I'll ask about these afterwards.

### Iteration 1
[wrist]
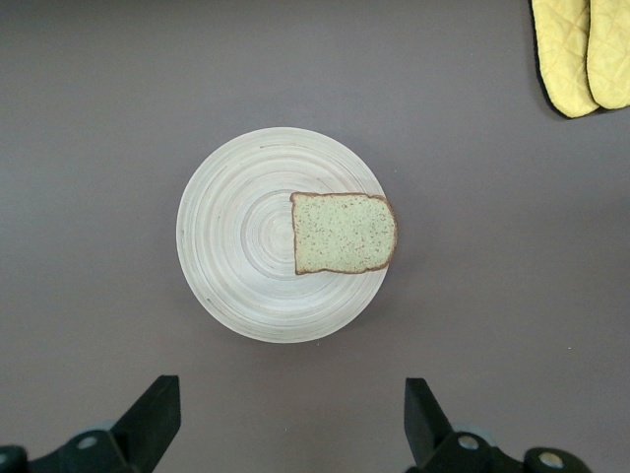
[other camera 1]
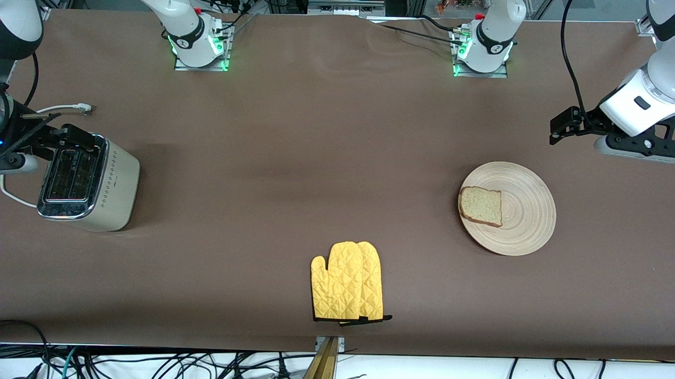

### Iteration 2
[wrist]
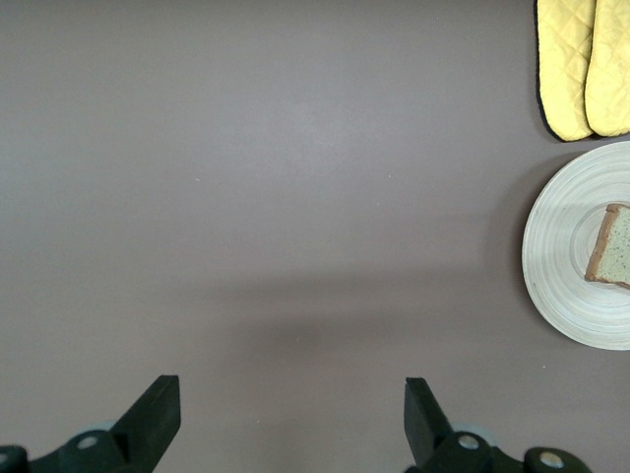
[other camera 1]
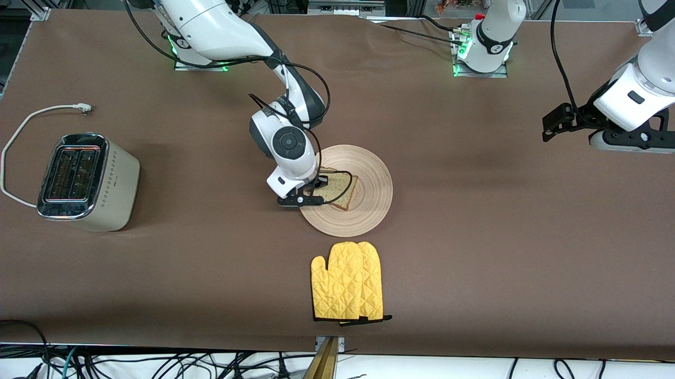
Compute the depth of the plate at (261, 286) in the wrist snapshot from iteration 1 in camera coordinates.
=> 21.8 in
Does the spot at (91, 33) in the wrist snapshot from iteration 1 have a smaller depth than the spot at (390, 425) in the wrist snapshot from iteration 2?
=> yes
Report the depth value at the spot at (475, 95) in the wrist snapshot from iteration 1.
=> 20.9 in
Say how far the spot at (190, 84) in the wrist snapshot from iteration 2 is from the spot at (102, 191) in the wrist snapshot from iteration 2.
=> 7.9 in
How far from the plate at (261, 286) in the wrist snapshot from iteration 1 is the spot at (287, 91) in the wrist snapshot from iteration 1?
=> 11.0 in
